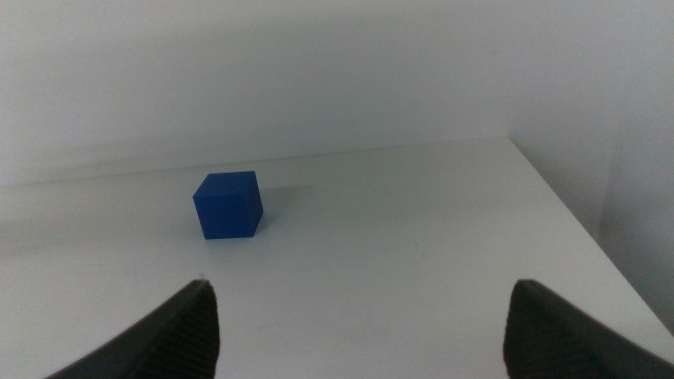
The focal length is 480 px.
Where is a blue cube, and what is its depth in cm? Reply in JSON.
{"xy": [228, 205], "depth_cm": 46.7}
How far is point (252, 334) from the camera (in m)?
0.36
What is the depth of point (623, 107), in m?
0.63
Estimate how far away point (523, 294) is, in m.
0.11
